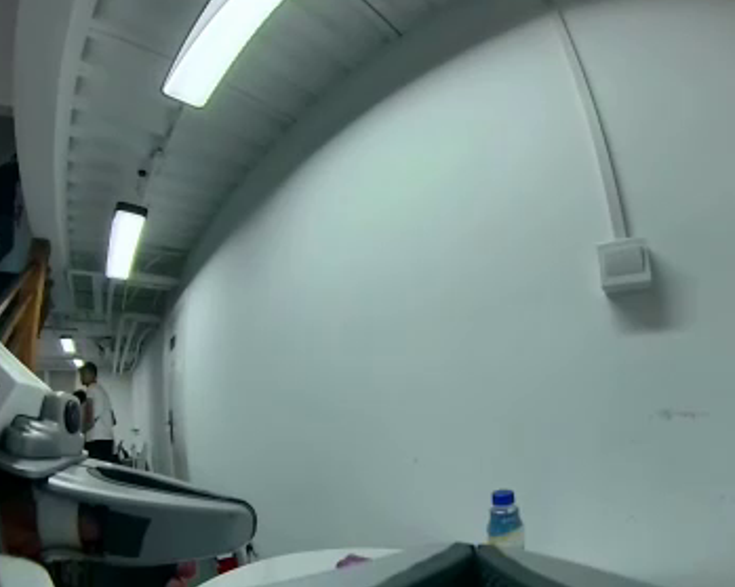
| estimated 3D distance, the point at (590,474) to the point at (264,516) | 57.3 inches. |
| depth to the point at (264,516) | 50.8 inches. |
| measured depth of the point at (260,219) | 71.0 inches. |
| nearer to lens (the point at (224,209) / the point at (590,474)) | The point at (590,474). |
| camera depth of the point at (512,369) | 23.1 inches. |
